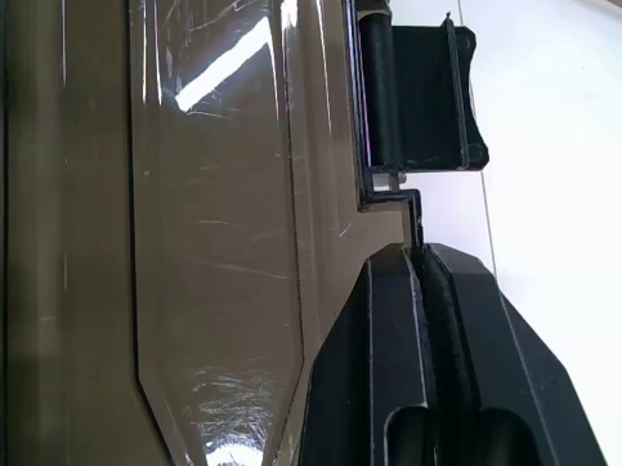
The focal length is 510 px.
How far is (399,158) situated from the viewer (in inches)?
3.95

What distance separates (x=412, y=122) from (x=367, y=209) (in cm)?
2.0

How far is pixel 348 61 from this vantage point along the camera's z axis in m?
0.10

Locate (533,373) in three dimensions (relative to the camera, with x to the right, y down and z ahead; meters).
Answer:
(0.027, 0.017, 0.061)

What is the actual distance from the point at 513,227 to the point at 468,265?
20.3 cm

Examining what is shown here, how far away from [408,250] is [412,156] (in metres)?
0.02

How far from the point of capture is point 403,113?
0.10 metres

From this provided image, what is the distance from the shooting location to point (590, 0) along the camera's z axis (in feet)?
1.16

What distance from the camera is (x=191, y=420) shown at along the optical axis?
119 mm

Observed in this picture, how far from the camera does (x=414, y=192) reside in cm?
10.1

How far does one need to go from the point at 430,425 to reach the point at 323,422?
0.01m

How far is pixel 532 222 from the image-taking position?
275 millimetres

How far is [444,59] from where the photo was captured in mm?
108

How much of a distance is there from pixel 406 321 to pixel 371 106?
0.167 ft

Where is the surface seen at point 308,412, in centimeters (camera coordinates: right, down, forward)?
(0.0, 2.1, 6.0)

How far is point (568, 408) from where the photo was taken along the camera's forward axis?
0.06m

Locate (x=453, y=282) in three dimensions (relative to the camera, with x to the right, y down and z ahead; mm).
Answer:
(21, 7, 72)

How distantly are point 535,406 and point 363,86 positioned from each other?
0.230 ft
